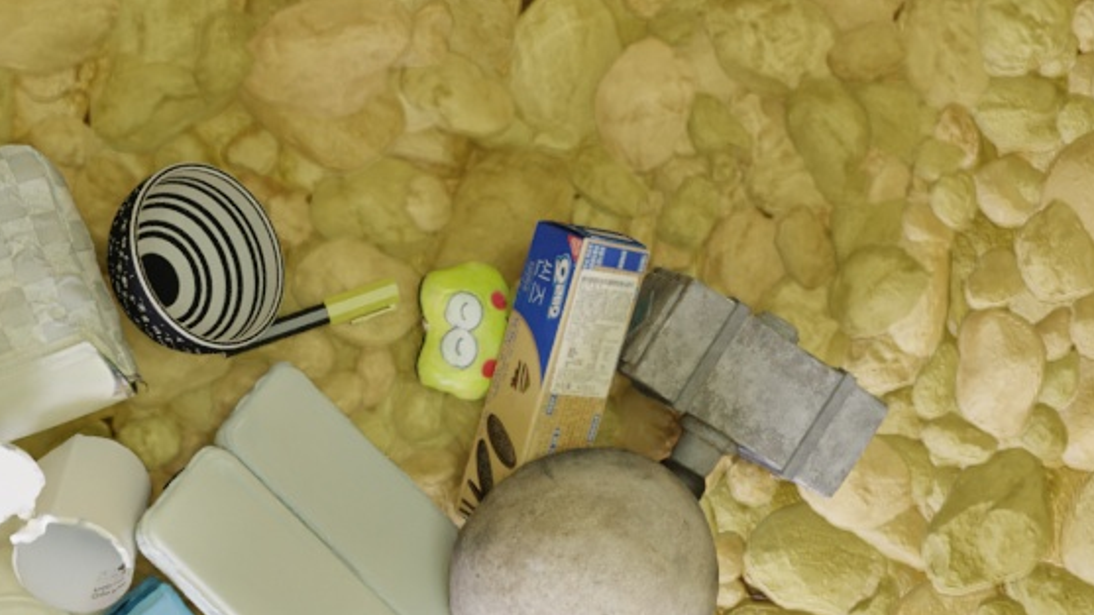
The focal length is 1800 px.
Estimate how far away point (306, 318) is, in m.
1.19
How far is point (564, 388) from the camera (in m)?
1.15
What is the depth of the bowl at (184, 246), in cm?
115.2
